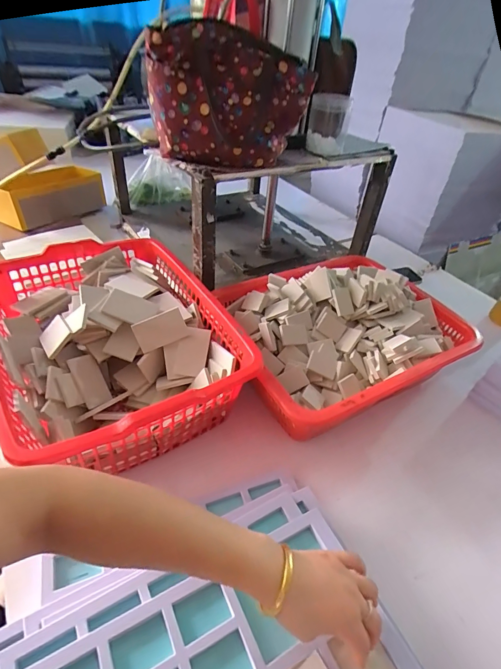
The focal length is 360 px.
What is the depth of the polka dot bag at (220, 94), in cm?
62.2
